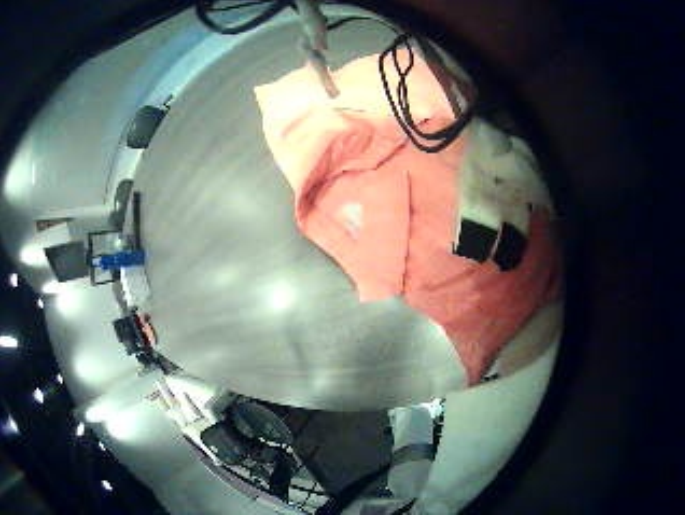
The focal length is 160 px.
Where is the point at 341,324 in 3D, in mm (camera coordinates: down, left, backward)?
(101, -3, -240)

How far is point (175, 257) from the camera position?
0.989ft

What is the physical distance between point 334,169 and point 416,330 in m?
0.248

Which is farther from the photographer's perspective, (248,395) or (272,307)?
(248,395)

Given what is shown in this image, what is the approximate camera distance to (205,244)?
0.276 m

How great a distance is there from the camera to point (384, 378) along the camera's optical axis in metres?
0.233

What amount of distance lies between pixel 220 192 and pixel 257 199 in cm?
10.6

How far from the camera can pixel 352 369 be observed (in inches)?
9.46

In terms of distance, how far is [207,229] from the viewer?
27.3cm

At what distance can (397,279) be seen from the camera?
20.4 cm

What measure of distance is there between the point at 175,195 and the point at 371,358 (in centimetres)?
63.4

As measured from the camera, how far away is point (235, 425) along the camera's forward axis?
2.023 ft

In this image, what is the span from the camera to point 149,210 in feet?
1.072

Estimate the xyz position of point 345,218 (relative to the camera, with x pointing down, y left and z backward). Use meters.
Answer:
(-0.050, -0.006, -0.218)

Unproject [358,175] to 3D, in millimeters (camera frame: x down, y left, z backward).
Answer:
(-105, -26, -209)

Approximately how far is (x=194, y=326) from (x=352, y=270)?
18.58 inches

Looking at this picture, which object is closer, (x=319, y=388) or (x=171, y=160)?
(x=319, y=388)

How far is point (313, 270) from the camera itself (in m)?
0.243

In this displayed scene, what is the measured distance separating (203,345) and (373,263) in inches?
19.83

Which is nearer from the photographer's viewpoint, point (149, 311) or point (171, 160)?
point (171, 160)

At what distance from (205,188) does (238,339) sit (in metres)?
0.369

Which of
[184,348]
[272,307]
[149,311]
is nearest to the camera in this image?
[272,307]

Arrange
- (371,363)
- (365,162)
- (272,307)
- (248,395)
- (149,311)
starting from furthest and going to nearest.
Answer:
1. (149,311)
2. (248,395)
3. (272,307)
4. (371,363)
5. (365,162)
